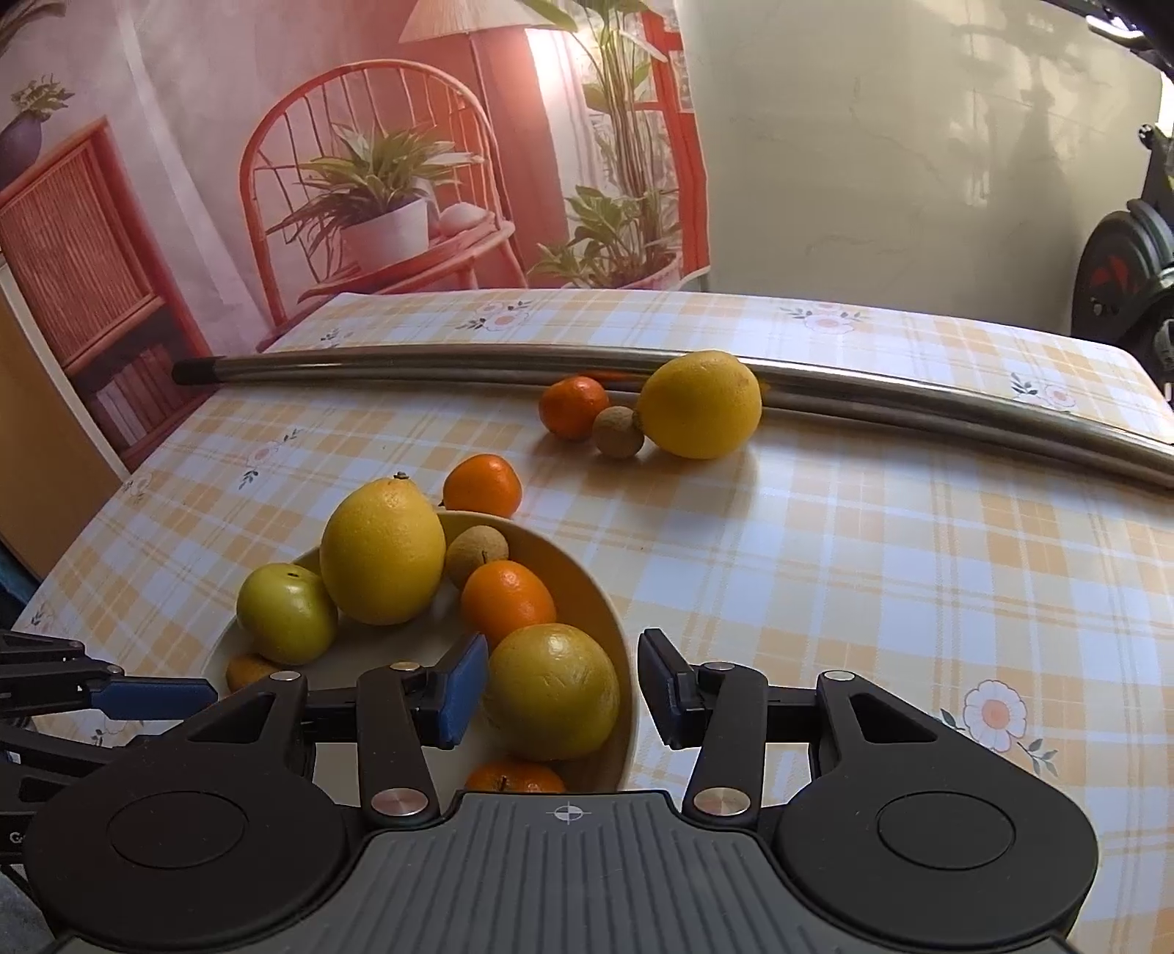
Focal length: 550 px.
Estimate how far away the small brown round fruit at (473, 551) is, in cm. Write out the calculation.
True size: about 2.9 cm
Edge pixels: (445, 571), (501, 534)
Size in the image = sqrt((501 - 445)^2 + (571 - 534)^2) = 67 px
Depth = focal length * true size / size in the image = 550 * 2.9 / 67 = 23.8 cm
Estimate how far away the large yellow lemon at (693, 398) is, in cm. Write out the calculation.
True size: about 5.5 cm
Edge pixels: (661, 366), (740, 445)
Size in the image = sqrt((740 - 661)^2 + (445 - 366)^2) = 112 px
Depth = focal length * true size / size in the image = 550 * 5.5 / 112 = 27.0 cm
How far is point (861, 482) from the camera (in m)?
0.249
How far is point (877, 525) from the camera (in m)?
0.228
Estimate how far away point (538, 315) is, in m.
0.453
